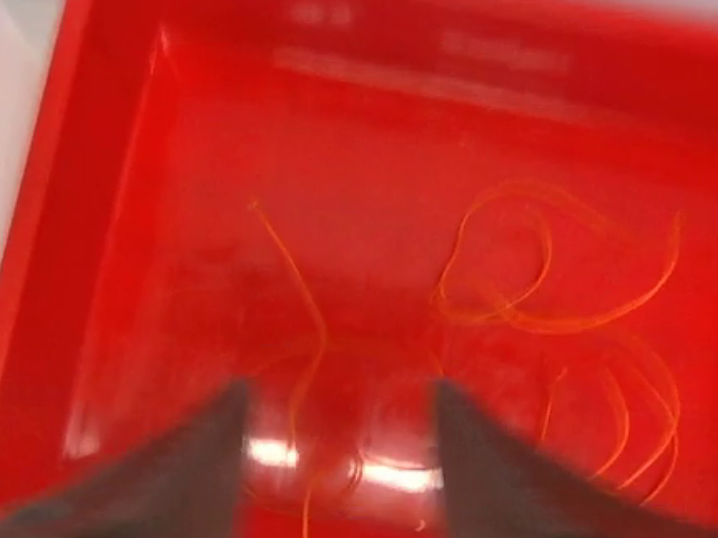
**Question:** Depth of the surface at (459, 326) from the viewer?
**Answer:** 37.1 centimeters

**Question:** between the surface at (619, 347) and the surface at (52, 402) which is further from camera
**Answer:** The surface at (619, 347)

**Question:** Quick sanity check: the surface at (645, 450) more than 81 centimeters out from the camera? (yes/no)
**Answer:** No

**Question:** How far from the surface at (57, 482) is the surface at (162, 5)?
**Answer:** 26.1 centimeters

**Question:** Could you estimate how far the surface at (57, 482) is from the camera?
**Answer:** 32.9 centimeters

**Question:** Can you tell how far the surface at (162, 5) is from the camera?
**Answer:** 36.1 centimeters

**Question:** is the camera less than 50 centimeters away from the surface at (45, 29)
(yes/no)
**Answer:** Yes

